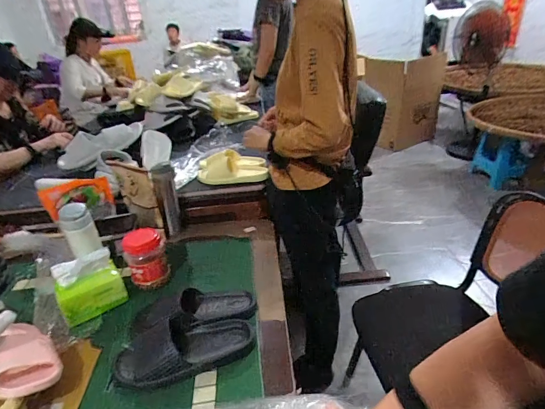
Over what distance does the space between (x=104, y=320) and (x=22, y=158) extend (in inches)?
41.06

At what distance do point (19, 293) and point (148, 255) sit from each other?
0.377 m

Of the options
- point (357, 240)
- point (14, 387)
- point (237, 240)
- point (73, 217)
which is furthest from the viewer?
point (357, 240)

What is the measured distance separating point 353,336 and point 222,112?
1.273 metres

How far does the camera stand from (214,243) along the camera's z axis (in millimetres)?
1053

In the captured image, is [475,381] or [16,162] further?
[16,162]

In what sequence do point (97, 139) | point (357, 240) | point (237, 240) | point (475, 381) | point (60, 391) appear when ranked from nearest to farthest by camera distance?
1. point (475, 381)
2. point (60, 391)
3. point (237, 240)
4. point (97, 139)
5. point (357, 240)

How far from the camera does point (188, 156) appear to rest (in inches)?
54.25

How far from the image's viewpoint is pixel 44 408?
614 millimetres

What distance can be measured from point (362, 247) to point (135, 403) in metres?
1.792

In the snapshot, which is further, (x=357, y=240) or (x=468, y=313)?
(x=357, y=240)

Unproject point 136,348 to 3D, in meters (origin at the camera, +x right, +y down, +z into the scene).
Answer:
(-0.271, 0.287, 0.696)

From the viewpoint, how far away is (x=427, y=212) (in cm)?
271.6

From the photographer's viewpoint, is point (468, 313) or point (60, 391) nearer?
point (60, 391)

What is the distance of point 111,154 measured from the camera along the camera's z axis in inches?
51.36

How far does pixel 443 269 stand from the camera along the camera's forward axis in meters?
2.093

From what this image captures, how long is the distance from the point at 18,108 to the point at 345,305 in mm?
1883

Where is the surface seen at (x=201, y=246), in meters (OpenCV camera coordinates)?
(-0.210, 0.125, 1.024)

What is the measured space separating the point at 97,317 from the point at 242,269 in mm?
370

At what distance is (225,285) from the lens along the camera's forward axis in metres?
0.929

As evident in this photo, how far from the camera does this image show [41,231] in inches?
45.94

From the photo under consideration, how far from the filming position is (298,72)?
2.766ft

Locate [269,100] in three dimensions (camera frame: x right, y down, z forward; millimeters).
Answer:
(-20, -824, 2750)
